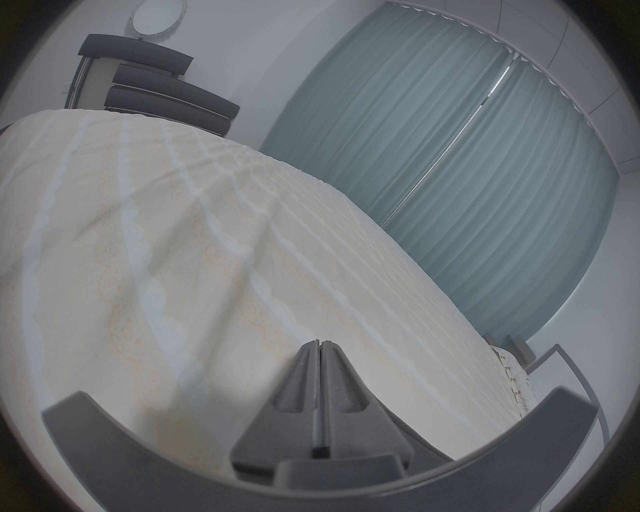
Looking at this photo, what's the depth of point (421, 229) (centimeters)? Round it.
118

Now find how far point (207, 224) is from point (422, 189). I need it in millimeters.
1410

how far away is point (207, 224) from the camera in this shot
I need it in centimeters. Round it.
14

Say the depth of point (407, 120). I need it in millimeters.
1076

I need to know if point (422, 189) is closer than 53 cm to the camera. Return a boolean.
false

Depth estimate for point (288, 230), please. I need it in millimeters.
235

